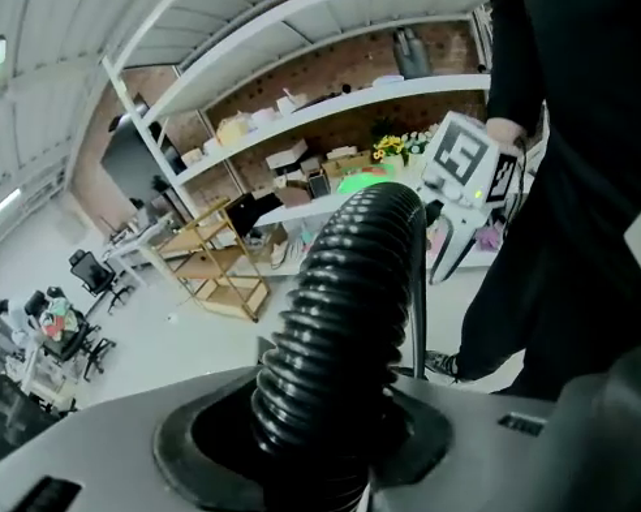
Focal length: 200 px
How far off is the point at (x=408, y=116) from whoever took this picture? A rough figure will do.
115 centimeters.
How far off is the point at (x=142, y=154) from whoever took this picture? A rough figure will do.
124 centimeters.
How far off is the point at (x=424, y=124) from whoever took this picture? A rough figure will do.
116 centimeters.
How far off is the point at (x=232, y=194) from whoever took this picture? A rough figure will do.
187 centimeters.
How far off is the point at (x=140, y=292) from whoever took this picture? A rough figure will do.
247 centimeters.
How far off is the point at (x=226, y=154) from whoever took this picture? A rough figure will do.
91 centimeters.
